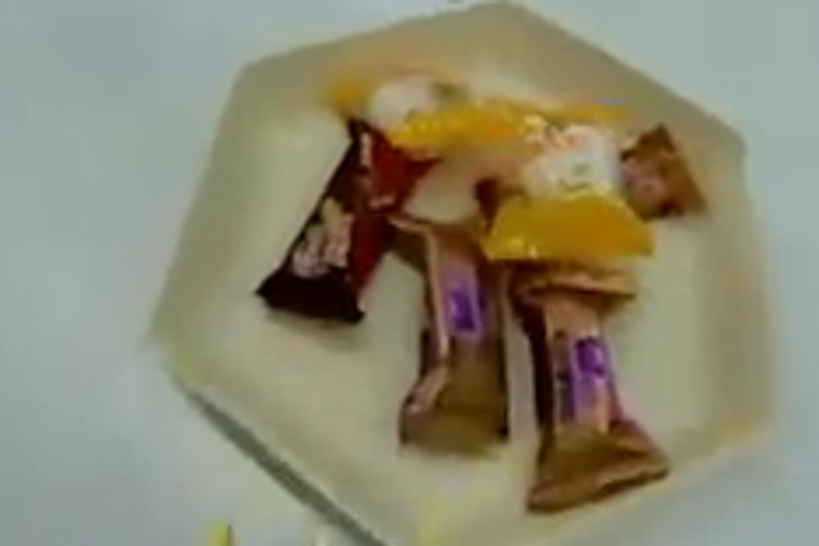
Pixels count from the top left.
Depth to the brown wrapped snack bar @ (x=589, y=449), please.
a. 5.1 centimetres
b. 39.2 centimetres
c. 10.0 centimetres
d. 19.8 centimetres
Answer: d
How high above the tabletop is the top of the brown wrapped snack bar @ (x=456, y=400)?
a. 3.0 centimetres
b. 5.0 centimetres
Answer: a
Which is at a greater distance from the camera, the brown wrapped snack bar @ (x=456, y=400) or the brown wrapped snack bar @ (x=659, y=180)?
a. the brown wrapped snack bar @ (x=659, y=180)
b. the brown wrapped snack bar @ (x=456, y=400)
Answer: a
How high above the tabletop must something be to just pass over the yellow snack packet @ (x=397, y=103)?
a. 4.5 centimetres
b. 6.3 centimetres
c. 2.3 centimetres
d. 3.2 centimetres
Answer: a
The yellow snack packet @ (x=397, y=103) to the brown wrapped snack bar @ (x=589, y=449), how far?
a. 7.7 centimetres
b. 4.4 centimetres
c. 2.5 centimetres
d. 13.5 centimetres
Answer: d
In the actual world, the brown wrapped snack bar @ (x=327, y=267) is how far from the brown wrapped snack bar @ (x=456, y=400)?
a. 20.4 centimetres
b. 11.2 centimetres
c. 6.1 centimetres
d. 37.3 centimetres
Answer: c
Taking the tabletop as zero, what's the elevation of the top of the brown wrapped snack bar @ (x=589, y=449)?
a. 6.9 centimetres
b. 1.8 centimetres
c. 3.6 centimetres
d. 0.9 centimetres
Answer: c
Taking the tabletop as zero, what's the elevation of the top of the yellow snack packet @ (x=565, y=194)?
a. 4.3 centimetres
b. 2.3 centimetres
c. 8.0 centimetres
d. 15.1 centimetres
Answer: a
